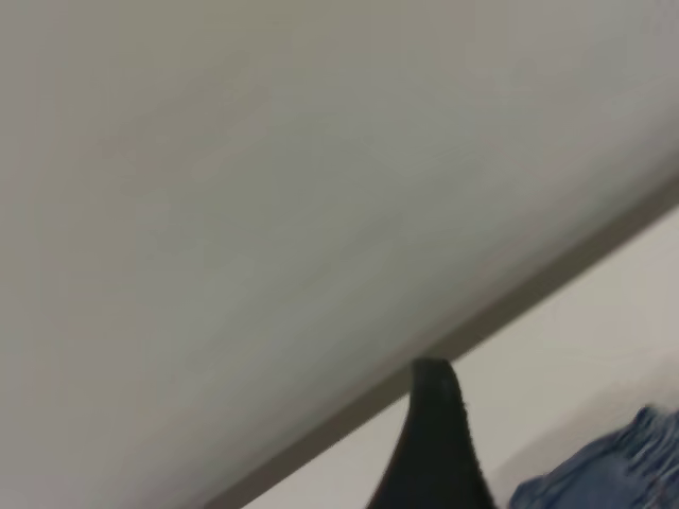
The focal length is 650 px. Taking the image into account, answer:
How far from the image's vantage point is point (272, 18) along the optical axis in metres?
0.360

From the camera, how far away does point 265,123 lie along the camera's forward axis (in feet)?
1.333

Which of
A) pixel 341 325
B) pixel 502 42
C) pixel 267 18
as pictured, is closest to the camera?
pixel 267 18

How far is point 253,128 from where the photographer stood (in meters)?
0.404

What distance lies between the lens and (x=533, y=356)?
0.590 meters

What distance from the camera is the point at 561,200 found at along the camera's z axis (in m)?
0.613

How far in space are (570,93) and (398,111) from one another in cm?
16.3

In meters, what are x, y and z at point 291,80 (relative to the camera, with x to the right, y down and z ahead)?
(-0.033, -0.111, 0.393)

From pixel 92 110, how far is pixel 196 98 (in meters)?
0.056

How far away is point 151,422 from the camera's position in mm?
558

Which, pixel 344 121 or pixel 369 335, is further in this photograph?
pixel 369 335

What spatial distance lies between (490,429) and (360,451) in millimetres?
121

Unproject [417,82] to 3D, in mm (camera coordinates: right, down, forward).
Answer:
(48, -122, 438)

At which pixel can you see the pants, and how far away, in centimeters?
(614, 473), 47.3 centimeters

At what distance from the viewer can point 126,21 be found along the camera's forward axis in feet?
1.077

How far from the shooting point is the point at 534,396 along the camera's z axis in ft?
1.880

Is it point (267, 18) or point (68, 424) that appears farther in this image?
point (68, 424)

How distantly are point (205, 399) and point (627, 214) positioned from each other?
1.476ft
